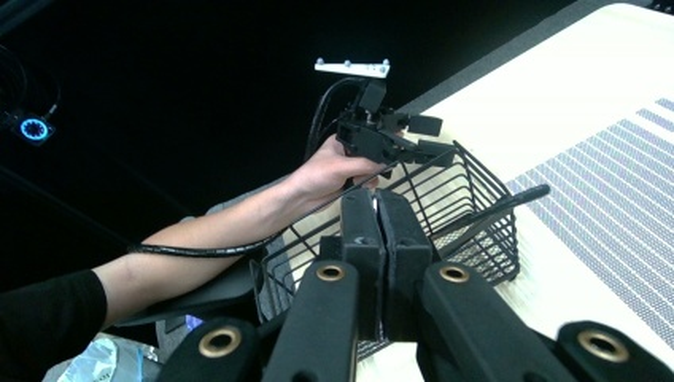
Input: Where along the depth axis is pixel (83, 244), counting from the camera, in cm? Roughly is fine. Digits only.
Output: 109
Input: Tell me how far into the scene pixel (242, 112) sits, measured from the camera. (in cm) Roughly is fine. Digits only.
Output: 111
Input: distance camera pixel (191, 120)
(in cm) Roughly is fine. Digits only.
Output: 109
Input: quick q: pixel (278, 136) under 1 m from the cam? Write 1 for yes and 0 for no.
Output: 0
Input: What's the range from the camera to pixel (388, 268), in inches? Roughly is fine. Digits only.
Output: 3
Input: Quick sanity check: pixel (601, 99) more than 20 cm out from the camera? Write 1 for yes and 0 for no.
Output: 1
